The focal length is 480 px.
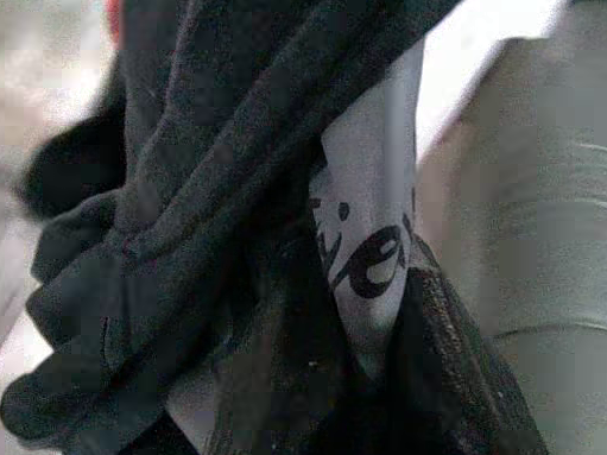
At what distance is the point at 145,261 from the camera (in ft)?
0.350

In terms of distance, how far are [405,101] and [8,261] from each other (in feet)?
2.723

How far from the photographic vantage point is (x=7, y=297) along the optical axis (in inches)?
28.17

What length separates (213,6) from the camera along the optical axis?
6.2 cm

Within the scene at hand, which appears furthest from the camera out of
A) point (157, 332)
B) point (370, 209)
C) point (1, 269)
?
point (1, 269)

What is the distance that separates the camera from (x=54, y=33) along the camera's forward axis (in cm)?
98.3

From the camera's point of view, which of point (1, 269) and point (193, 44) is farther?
point (1, 269)

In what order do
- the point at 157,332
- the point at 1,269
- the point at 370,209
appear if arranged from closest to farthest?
the point at 370,209
the point at 157,332
the point at 1,269

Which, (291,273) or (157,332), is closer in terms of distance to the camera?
(291,273)

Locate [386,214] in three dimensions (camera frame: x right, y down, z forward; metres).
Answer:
(0.010, -0.002, 0.060)

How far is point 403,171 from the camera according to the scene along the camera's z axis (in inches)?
2.36

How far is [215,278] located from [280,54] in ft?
0.187

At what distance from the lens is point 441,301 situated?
0.063 m

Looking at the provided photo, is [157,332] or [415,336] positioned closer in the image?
[415,336]

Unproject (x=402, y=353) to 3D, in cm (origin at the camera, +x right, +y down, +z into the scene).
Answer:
(1.3, 1.6, 6.1)

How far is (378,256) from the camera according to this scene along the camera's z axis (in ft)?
0.201

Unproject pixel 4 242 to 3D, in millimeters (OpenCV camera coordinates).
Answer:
(-469, 24, 753)

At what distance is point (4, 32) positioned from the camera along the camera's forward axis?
3.109ft

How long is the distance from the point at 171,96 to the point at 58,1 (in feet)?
3.876

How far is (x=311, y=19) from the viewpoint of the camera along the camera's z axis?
0.187 ft
